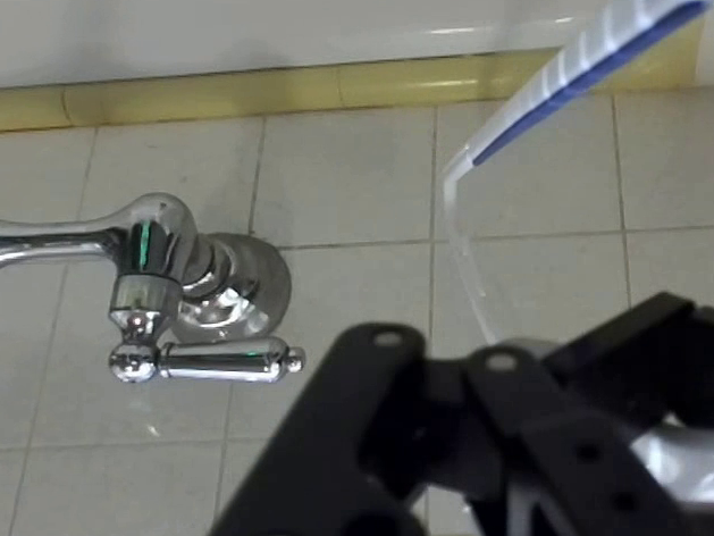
[INFO] measured depth of the surface at 164,86: 54.4 cm
[INFO] foreground pick, the surface at 5,102 vs the surface at 444,324: The surface at 444,324
[INFO] the surface at 223,275 camera range: 45.3 cm
[INFO] depth to the chrome faucet at pixel 51,245: 41.8 cm
[INFO] the surface at 437,224 camera range: 48.3 cm
[INFO] the surface at 315,92 z-depth: 52.5 cm
